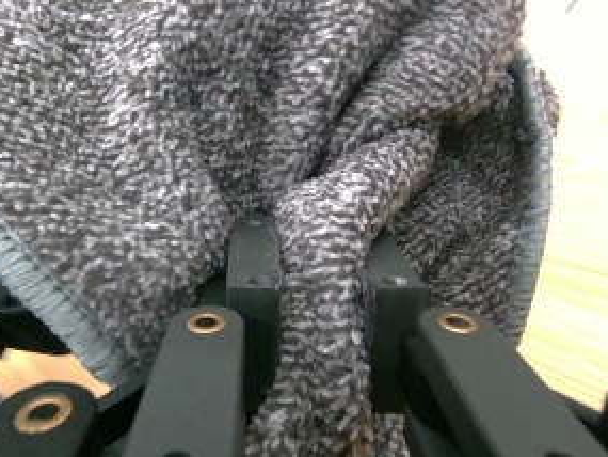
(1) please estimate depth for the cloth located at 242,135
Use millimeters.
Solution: 94 millimeters
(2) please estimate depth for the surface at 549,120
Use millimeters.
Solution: 115 millimeters
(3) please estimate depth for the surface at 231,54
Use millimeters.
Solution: 90 millimeters
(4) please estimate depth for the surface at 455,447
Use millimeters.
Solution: 67 millimeters
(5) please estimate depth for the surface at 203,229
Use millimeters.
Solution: 87 millimeters
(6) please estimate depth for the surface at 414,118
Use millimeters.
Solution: 95 millimeters
